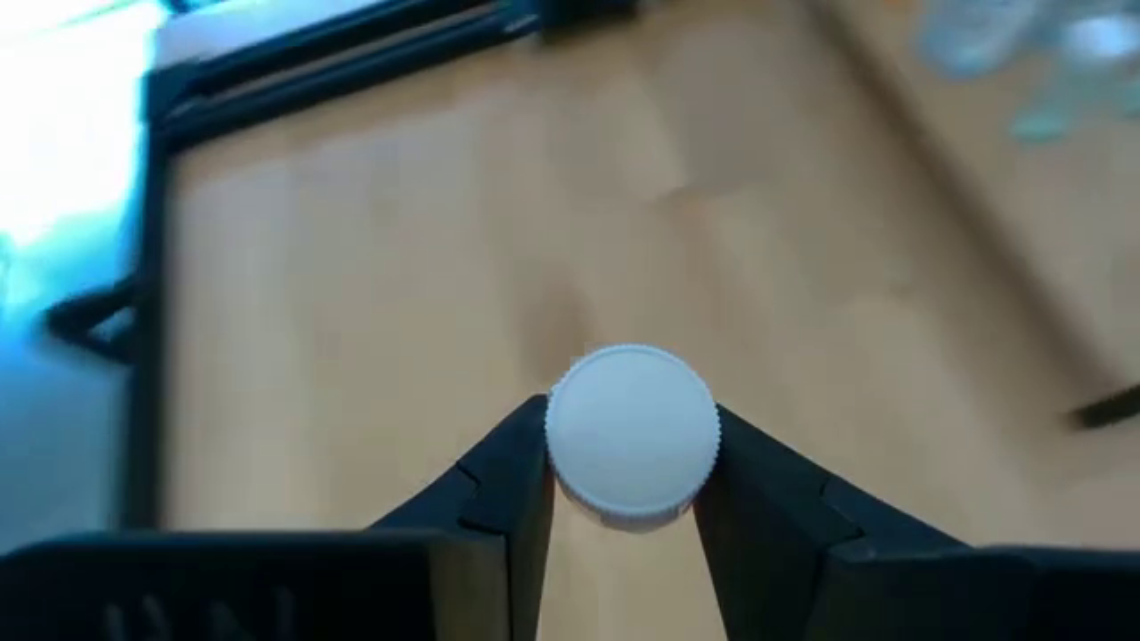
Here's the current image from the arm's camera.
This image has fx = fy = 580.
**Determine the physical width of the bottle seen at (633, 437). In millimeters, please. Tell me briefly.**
The real-world width of the bottle seen at (633, 437) is close to 27 millimeters.

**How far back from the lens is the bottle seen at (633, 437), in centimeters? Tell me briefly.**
The distance from the camera to the bottle seen at (633, 437) is 8.6 centimeters.

